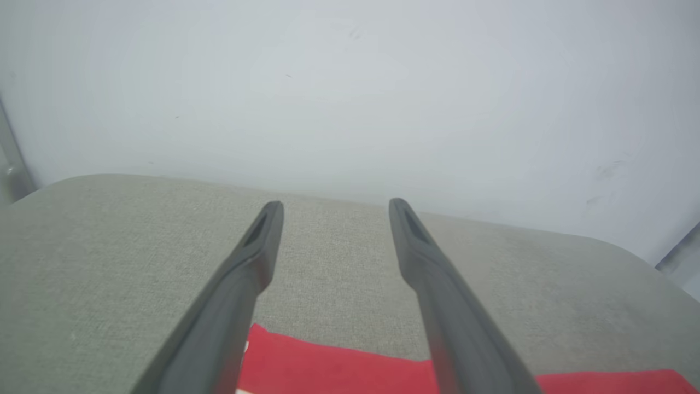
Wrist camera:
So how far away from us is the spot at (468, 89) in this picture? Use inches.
Approximately 21.7 inches
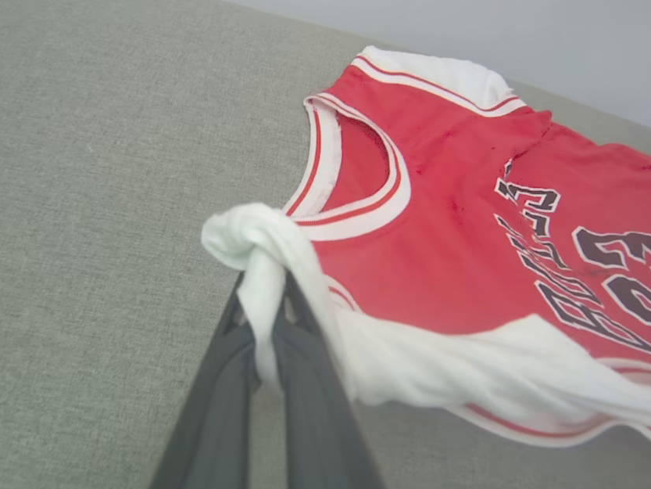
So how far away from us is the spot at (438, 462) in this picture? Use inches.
Approximately 7.9 inches
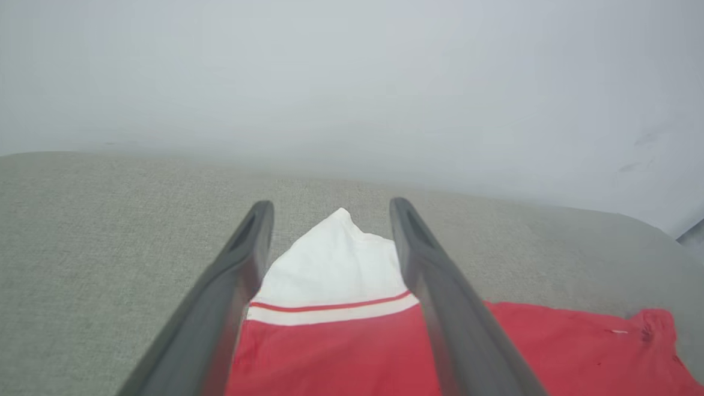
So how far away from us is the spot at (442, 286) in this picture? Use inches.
Approximately 2.8 inches
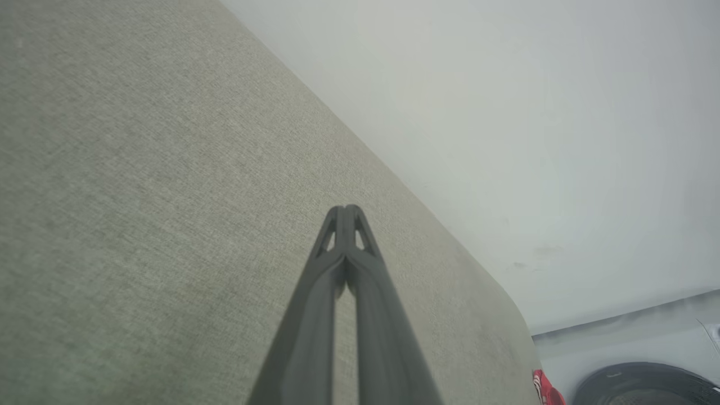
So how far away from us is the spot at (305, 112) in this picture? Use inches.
Approximately 13.3 inches
